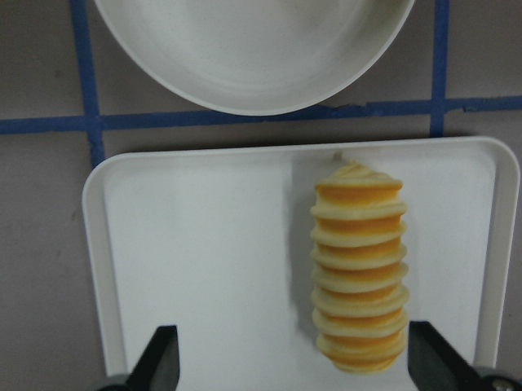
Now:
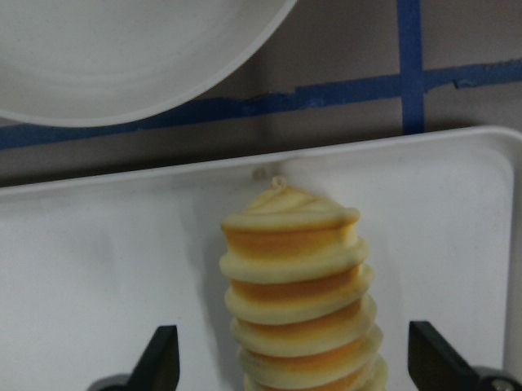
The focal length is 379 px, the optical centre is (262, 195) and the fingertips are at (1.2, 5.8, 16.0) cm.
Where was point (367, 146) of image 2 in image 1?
[408, 142]
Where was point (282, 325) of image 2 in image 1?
[354, 247]
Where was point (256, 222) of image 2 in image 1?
[344, 182]
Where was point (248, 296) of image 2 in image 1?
[333, 229]
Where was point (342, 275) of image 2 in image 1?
[393, 219]
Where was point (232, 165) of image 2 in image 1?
[325, 148]
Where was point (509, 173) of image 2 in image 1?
[493, 168]
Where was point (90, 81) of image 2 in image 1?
[243, 87]
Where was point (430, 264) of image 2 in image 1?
[439, 226]
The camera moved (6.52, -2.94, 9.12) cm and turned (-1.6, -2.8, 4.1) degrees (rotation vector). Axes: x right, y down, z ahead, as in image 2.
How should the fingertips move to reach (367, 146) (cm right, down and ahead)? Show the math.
In image 1: (408, 142)
Lens distortion: small
Without the rotation = (408, 142) rotated by (1.6, 2.8, -4.1) degrees = (426, 119)
Shift in x = 426 - 367 = 59 px
Pixels from centre = 426 - 262 = 164 px
Depth = (focal length * move right - pixels from centre * move ahead) / shift = (379 * 6.52 - 164 * 9.12) / 59 = (2471.08 - 1495.68) / 59 = 975.4 / 59 = 16.5 cm
Right of the camera = (x - centre x) * depth / focal length = (367 - 262) * 16.5 / 379 = 4.6 cm
Down from the camera = (y - centre y) * depth / focal length = (146 - 195) * 16.5 / 379 = -2.1 cm
From the fingertips = (right, down, depth) - fingertips = (4.6, -2.1, 16.5) - (1.2, 5.8, 16.0) = (3.4, -7.9, 0.5) cm
Between the fingers? no
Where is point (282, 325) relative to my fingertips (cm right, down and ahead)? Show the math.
In image 1: (354, 247)
Lens distortion: small
Without the rotation = (354, 247) rotated by (1.6, 2.8, -4.1) degrees = (377, 229)
Shift in y = 229 - 325 = -96 px
Pixels from centre = 229 - 195 = 34 px
Depth = (focal length * move down - pixels from centre * move ahead) / shift = (379 * (-2.94) - 34 * 9.12) / (-96) = (-1114.26 - 310.08) / (-96) = -1424.34 / (-96) = 14.8 cm
Right of the camera = (x - centre x) * depth / focal length = (282 - 262) * 14.8 / 379 = 0.8 cm
Down from the camera = (y - centre y) * depth / focal length = (325 - 195) * 14.8 / 379 = 5.1 cm
From the fingertips = (right, down, depth) - fingertips = (0.8, 5.1, 14.8) - (1.2, 5.8, 16.0) = (-0.4, -0.7, -1.2) cm
Between the fingers? yes
